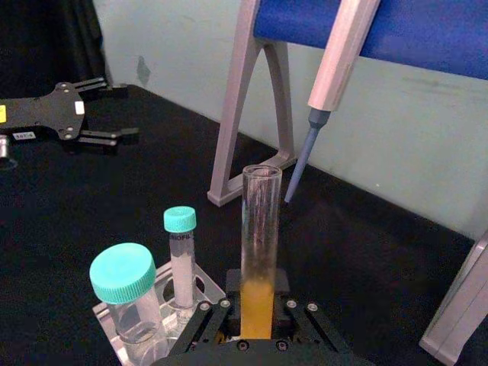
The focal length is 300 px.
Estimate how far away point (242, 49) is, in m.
0.315
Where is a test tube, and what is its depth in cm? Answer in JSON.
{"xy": [261, 186], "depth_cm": 11.7}
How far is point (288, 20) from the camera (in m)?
0.278
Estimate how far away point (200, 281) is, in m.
0.238
